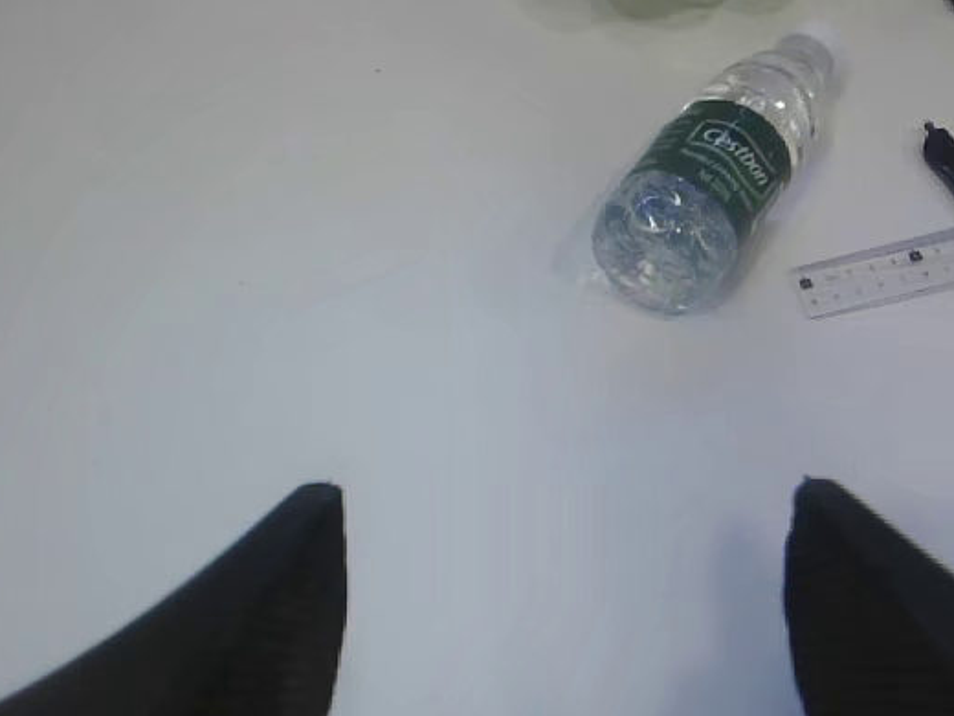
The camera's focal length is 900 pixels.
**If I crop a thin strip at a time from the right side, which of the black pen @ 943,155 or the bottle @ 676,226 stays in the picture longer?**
the bottle

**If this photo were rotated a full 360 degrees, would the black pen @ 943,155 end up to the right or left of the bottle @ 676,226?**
right

